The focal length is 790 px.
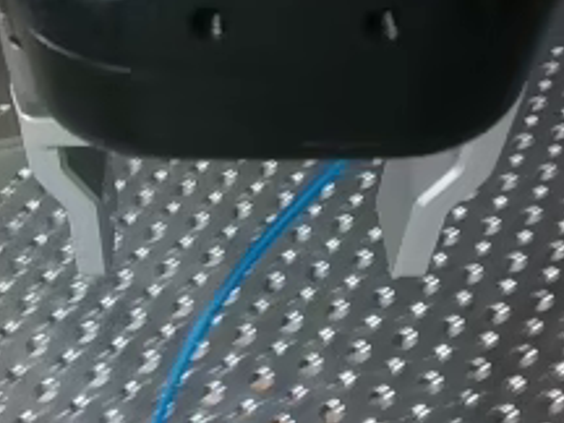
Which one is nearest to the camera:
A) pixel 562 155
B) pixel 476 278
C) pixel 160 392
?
pixel 160 392

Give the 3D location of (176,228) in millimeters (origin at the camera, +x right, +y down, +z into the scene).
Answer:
(-46, 7, 345)

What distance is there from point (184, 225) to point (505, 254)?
13.7cm

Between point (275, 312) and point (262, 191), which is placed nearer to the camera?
point (275, 312)

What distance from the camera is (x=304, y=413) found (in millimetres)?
298

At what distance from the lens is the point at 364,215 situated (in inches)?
14.09

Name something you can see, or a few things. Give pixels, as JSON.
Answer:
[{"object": "blue cable", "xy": [204, 314]}]

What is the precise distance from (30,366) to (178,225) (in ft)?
0.29

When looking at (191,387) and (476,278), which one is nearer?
(191,387)

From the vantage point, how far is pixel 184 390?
29.9 centimetres

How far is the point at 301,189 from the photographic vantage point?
0.36 m

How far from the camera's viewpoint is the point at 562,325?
33.1cm

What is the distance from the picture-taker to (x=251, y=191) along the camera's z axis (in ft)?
1.18

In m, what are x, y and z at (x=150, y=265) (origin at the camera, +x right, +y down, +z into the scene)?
(-0.056, 0.023, 0.333)

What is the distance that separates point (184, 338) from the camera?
31.3 cm

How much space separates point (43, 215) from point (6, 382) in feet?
0.27

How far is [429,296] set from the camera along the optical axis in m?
0.34

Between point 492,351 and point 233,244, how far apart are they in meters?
0.11
